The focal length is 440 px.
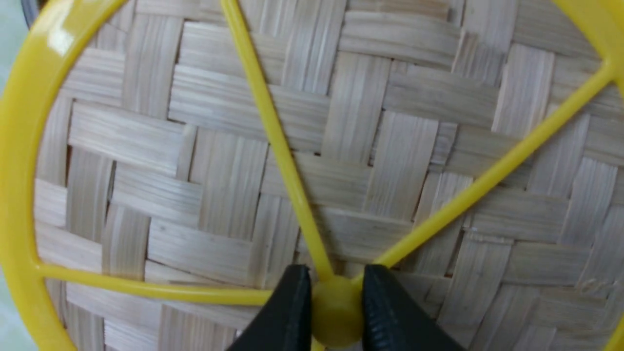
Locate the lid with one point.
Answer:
(220, 160)

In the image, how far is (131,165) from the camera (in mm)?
107

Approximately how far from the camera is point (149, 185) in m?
0.107

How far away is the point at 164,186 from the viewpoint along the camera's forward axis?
0.107 meters
